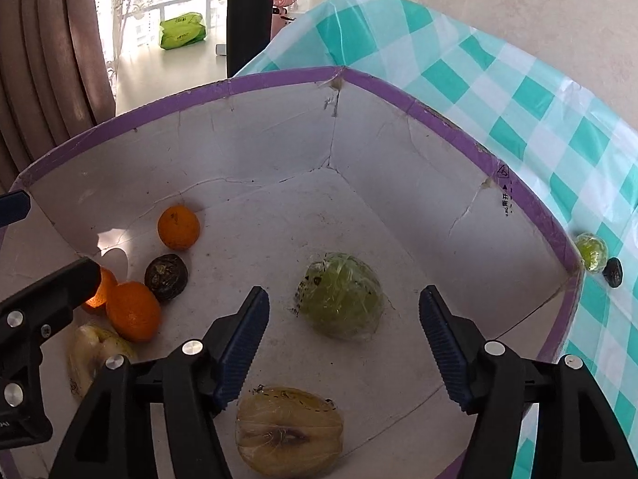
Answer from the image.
If the dark round fruit at <166, 276> is towed to the left on screen, is it being pulled toward the slippery plastic-wrapped green fruit at <339, 293>?
No
After the wrist spins the camera 180 degrees about its viewing axis, where does the dark round fruit at <166, 276> appear, right or left?
Right
